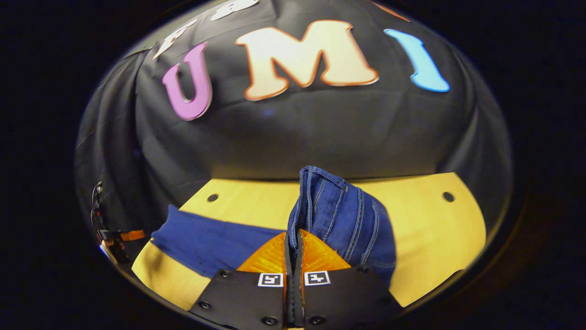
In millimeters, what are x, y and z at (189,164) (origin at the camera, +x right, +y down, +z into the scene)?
(-504, -21, 575)

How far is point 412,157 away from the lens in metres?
0.406

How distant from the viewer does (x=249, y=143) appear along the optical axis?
18.32 inches

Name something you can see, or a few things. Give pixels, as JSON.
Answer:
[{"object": "tabletop", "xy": [212, 198]}, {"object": "table", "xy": [425, 238]}, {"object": "jeans", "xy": [340, 213]}]

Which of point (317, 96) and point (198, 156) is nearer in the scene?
point (317, 96)

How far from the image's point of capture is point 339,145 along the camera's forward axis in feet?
1.413

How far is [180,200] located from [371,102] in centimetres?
125.5

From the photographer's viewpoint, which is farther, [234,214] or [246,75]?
[234,214]

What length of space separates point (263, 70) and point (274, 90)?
7.8 centimetres

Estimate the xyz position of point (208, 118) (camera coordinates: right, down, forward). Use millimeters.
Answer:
(-298, -195, 418)

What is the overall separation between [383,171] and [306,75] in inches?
17.34

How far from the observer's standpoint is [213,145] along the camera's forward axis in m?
0.487

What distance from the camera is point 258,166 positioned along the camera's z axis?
1.725 feet

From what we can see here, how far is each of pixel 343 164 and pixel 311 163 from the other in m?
0.109

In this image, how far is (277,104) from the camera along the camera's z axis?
1.218ft

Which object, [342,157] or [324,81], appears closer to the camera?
[324,81]

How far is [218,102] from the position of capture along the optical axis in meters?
0.378

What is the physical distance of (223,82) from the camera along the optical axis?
1.090ft
